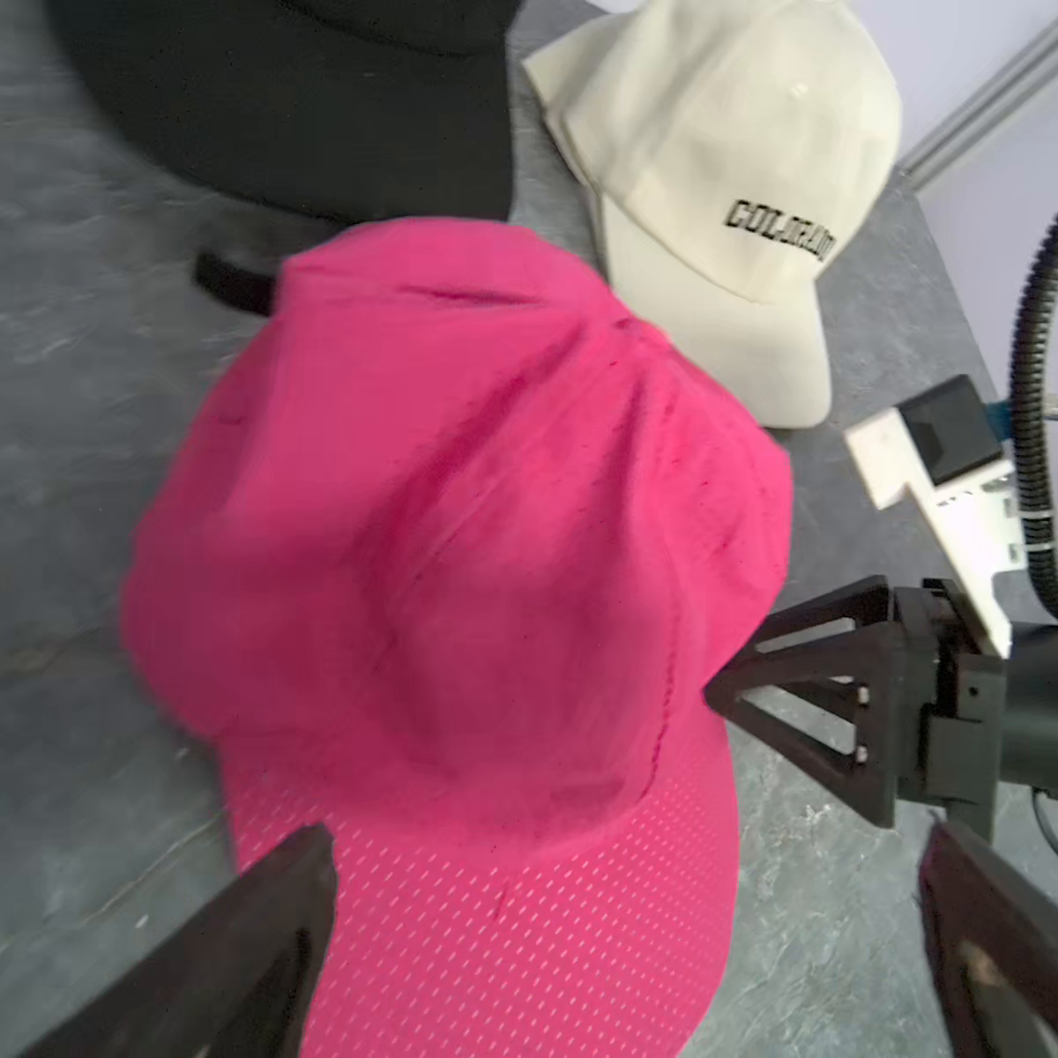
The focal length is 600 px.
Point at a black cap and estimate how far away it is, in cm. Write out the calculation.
Pixel: (327, 108)
Edge pixels: (103, 110), (508, 110)
Size in pixels = 508 - 103 = 405 px
Physical size ≈ 16.6 cm
Depth = focal length × physical size / size in pixels = 600 × 16.6 / 405 = 24.6 cm
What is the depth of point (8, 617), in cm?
16.1
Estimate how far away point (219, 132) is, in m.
0.21
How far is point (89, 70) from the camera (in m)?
0.19
